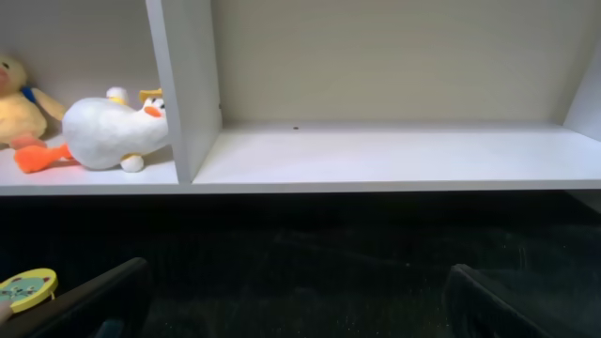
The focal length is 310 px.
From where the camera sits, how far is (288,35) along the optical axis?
1.391 ft

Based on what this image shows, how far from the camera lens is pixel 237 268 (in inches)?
13.14

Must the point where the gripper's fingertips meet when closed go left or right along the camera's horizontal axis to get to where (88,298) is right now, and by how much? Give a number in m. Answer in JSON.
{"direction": "left", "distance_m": 0.049}

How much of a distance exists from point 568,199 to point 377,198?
0.27 m

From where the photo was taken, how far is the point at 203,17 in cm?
37.1

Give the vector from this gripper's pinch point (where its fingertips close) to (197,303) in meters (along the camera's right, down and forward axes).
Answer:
(-0.098, 0.096, 0.195)

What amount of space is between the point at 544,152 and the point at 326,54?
30.8 centimetres

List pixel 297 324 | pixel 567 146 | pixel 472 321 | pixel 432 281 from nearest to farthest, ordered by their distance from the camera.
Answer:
pixel 472 321, pixel 297 324, pixel 432 281, pixel 567 146

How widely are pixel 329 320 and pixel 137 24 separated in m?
0.42

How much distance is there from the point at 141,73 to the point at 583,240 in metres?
0.60

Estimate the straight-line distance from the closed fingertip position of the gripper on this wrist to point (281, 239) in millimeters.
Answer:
281

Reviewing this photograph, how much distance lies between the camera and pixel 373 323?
273mm

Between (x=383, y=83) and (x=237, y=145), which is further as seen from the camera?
(x=383, y=83)

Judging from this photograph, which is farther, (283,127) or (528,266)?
(283,127)

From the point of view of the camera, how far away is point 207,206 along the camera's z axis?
440 millimetres

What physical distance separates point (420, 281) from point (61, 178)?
15.19 inches

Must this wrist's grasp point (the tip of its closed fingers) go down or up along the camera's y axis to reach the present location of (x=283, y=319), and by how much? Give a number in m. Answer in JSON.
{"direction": "down", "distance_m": 0.104}

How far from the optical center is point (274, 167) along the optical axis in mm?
355

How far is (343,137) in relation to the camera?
428 mm

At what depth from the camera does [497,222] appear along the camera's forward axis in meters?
0.40

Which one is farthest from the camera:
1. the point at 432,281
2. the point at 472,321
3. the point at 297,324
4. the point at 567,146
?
the point at 567,146

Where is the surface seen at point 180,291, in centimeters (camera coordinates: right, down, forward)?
(-11.9, 12.0, 30.8)

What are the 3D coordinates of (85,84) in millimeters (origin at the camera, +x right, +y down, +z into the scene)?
(-298, -123, 427)

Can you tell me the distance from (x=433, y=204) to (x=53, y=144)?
497mm

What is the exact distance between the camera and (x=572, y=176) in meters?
0.32

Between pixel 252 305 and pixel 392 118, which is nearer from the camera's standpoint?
pixel 252 305

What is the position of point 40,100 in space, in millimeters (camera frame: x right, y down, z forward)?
(-337, -93, 398)
